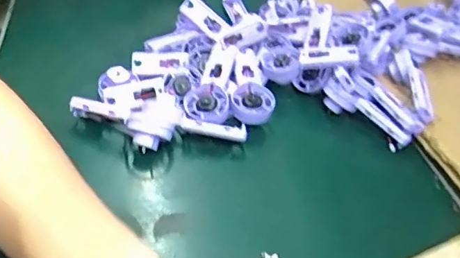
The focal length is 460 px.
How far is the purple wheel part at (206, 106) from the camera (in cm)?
41.8
